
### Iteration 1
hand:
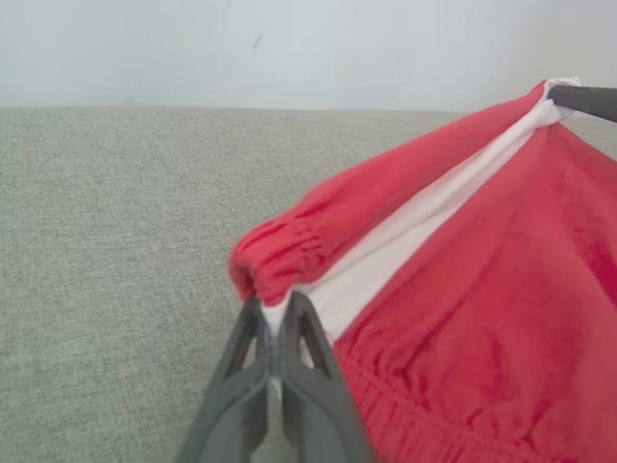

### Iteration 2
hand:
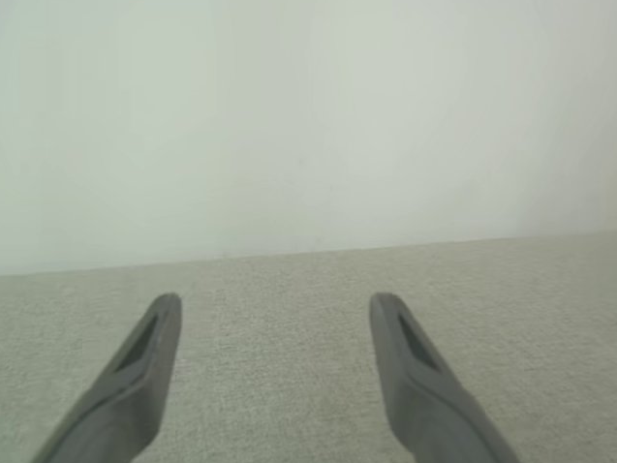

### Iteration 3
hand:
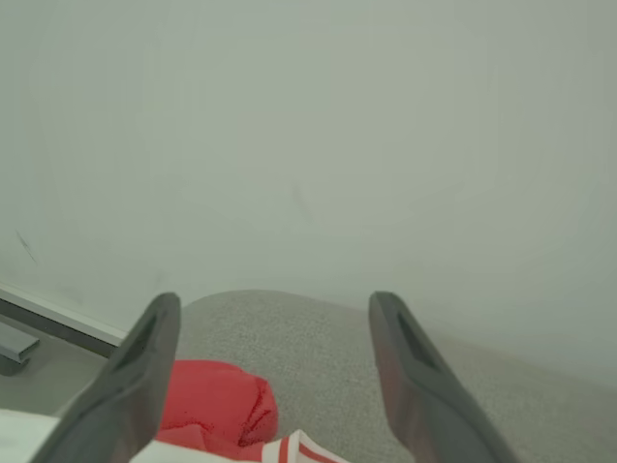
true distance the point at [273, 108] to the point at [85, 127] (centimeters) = 25.3
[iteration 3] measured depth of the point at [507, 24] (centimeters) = 41.7
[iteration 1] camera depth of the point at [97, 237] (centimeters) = 17.9
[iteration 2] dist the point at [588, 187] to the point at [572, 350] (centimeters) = 47.6
